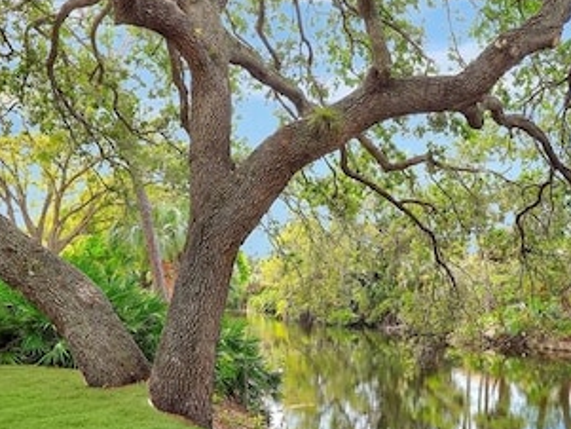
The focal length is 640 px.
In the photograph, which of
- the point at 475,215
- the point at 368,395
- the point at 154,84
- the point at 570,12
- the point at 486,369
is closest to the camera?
the point at 570,12

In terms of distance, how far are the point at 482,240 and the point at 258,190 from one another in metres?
4.10

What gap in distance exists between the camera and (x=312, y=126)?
6.32m

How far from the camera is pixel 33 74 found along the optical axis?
9548 millimetres

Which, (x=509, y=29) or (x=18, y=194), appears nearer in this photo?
(x=509, y=29)

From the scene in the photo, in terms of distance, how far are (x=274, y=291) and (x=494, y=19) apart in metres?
38.4

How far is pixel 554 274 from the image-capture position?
8743 millimetres

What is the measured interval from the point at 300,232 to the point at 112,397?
5.42 meters

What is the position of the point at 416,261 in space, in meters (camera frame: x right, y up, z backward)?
(2.38, -0.84, -11.37)

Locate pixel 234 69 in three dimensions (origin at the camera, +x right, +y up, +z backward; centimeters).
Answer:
(-73, 222, -1051)

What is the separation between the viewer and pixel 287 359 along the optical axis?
23.7 metres

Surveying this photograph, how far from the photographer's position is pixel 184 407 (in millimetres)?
6543

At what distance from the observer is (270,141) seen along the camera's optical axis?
6606 mm

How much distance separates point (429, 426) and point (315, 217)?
6.52 m

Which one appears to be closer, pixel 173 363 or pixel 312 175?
pixel 173 363

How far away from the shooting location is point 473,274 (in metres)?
11.7

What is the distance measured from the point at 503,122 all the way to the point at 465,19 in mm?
1339

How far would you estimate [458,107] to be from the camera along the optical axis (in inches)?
249

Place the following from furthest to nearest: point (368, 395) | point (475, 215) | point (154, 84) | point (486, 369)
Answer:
point (486, 369), point (368, 395), point (154, 84), point (475, 215)

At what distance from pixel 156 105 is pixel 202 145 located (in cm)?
500

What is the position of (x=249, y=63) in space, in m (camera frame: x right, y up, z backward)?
(-0.37, 1.73, -7.86)

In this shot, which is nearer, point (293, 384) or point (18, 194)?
point (293, 384)

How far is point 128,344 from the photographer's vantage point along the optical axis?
7.66 metres
